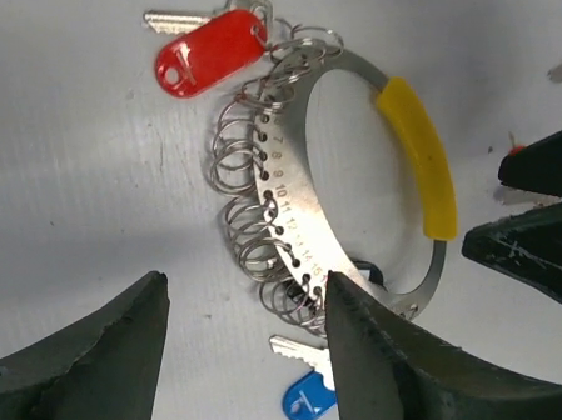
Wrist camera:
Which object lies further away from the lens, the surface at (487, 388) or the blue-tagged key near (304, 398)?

The blue-tagged key near (304, 398) is further away.

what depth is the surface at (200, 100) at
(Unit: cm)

It's 19.7 cm away.

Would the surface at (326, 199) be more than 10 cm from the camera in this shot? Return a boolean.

true

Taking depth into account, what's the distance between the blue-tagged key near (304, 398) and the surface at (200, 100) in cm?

Best guess: 14.6 cm.

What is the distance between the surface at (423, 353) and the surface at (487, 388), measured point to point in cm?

It's about 2.2 cm.

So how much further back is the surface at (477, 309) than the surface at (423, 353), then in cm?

Around 19.3 cm, I think.

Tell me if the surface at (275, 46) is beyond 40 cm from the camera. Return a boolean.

false

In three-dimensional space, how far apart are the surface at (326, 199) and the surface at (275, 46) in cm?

7.1 cm or so.

